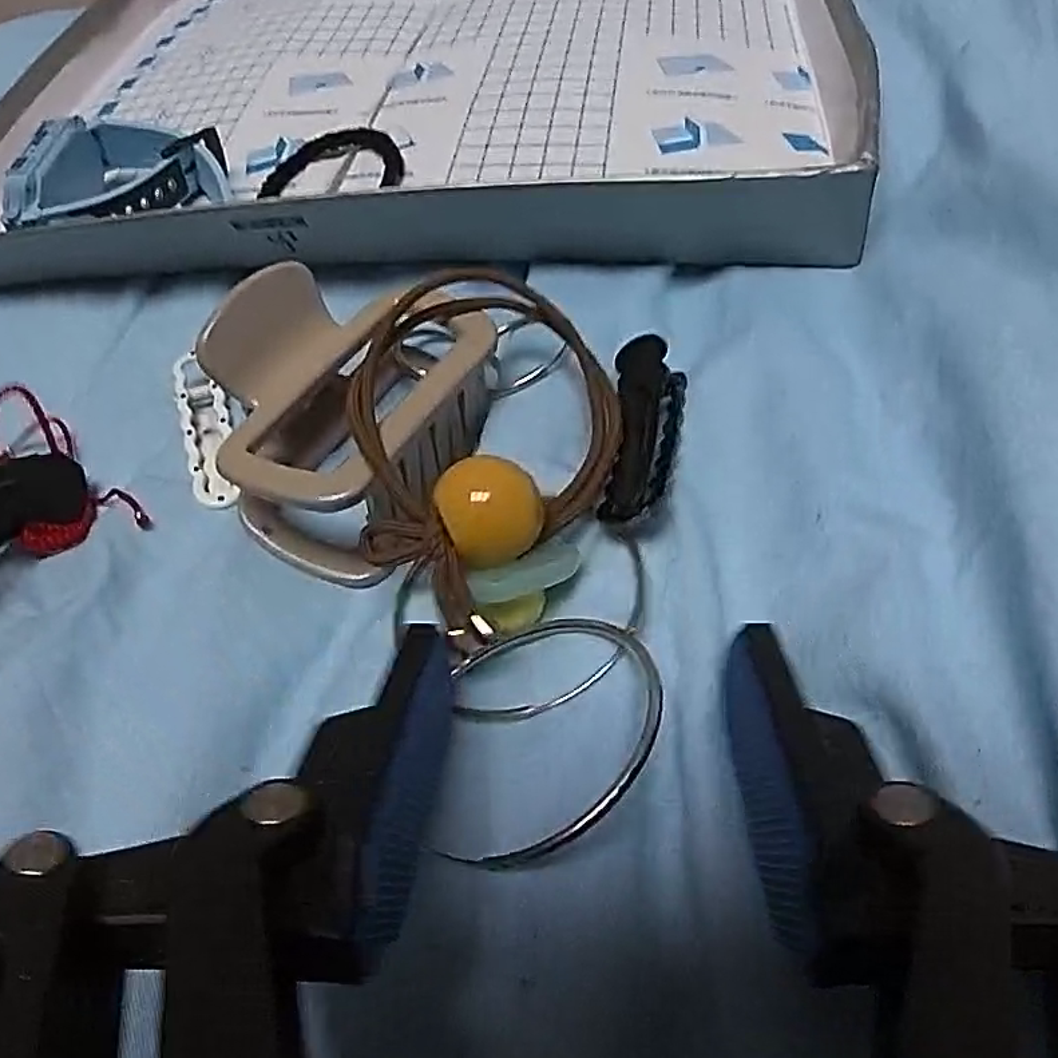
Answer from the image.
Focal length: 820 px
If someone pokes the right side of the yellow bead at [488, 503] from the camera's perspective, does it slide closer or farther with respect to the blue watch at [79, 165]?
closer

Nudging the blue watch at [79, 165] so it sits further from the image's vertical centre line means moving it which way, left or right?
left

